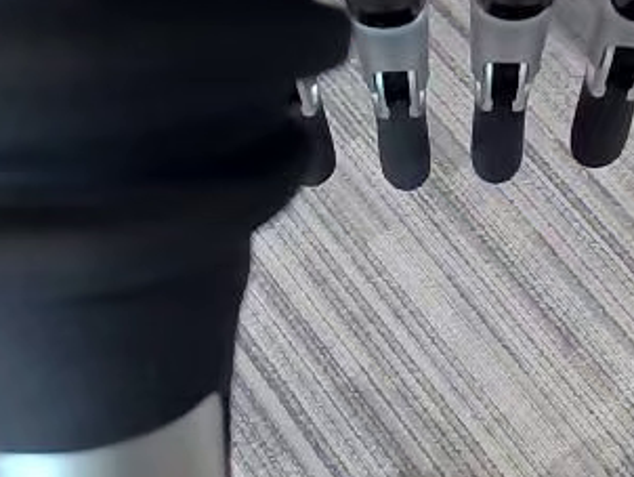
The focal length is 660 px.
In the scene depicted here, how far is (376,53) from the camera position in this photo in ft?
0.517

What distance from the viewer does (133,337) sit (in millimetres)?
61

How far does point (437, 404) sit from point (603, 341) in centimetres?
15.1

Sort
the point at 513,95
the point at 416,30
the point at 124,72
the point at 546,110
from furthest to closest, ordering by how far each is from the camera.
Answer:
the point at 546,110 > the point at 513,95 > the point at 416,30 > the point at 124,72

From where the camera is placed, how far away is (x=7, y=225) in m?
0.055

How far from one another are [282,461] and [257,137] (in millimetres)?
531

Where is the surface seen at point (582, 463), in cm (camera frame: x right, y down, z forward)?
(21.5, 18.2, 50.0)

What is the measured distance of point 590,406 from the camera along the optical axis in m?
0.513

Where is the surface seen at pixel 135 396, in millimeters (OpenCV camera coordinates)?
(-16, 15, 63)

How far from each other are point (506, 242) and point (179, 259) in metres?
0.542

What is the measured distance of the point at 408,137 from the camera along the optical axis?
18.1 centimetres

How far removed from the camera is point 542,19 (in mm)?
157

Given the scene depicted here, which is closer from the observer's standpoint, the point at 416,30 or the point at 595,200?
the point at 416,30

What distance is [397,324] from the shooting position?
22.35 inches

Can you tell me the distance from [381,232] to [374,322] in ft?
0.273

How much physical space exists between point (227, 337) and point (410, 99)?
0.117 m

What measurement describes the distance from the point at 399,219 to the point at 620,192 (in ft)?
0.651

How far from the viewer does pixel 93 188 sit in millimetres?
55

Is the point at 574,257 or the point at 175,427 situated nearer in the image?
the point at 175,427

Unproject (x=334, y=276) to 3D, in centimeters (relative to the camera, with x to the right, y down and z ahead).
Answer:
(1.6, 3.4, 59.4)

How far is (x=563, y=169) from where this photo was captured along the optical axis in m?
0.582

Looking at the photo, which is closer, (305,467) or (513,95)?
(513,95)

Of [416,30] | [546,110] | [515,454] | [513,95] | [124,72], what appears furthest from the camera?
[546,110]
